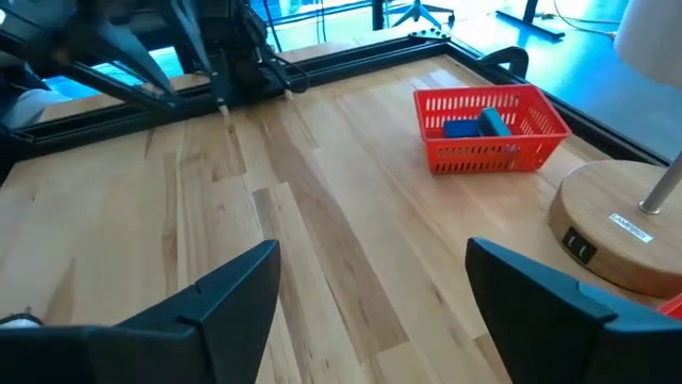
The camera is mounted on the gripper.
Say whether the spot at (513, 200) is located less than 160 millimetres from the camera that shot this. no
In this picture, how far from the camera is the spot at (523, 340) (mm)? About 78 millimetres.
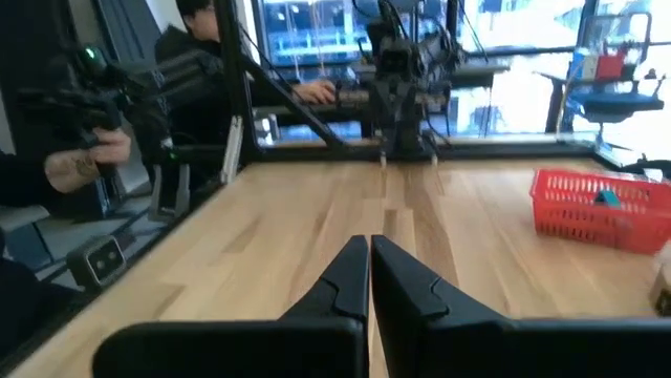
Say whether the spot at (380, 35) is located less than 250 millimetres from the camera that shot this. no
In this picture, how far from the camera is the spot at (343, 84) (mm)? About 560 millimetres.
